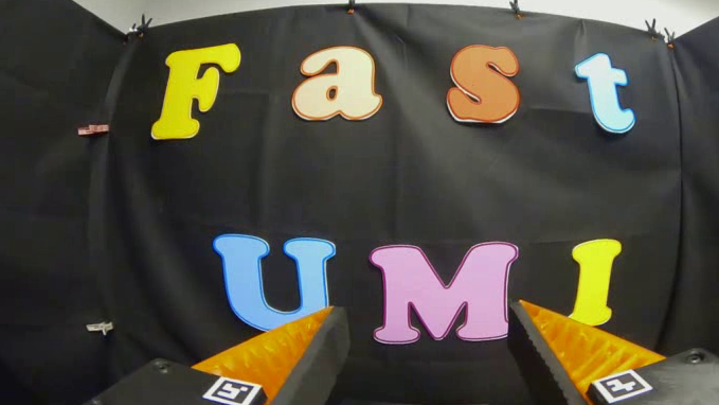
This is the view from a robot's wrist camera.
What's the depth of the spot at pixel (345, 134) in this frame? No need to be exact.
Along the camera's viewing axis, the spot at pixel (345, 134) is 82 centimeters out.

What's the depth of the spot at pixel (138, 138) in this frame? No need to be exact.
Along the camera's viewing axis, the spot at pixel (138, 138) is 88 centimeters out.

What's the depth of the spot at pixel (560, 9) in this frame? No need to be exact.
Along the camera's viewing axis, the spot at pixel (560, 9) is 84 centimeters out.

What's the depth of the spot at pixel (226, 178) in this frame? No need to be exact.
Along the camera's viewing axis, the spot at pixel (226, 178) is 84 centimeters out.

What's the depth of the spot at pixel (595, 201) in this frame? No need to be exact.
Along the camera's viewing axis, the spot at pixel (595, 201) is 75 centimeters out.

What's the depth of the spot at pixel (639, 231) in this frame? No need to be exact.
Along the camera's viewing axis, the spot at pixel (639, 231) is 73 centimeters out.

